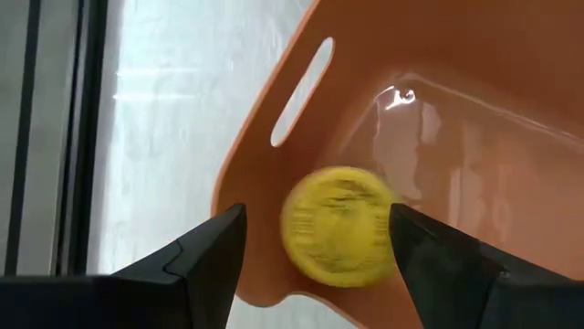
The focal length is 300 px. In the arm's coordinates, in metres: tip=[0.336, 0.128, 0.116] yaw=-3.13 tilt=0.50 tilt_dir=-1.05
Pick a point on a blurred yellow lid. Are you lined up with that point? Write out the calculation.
Blurred yellow lid: pixel (339, 232)
Spot straight below the gripper: (328, 214)
Offset right in the image ≈ 0.004 m
Offset up in the image ≈ -0.007 m
Image right, in the arm's axes = (cos(yaw), sin(yaw)) = (cos(-3.13), sin(-3.13)) = (-1.000, -0.012)
Image up, in the arm's axes = (-sin(yaw), cos(yaw)) = (0.012, -1.000)
Move = offset right × image right + offset up × image up = 0.004 × (-1.000, -0.012) + (-0.007) × (0.012, -1.000) = (-0.004, 0.007) m
Goal = tip + move = (0.336, 0.128) + (-0.004, 0.007) = (0.332, 0.135) m
Distance to move = √((-0.004)² + 0.007²) = 0.008 m
Lined up (within 0.02 m)? 0.008 < 0.02, so yes
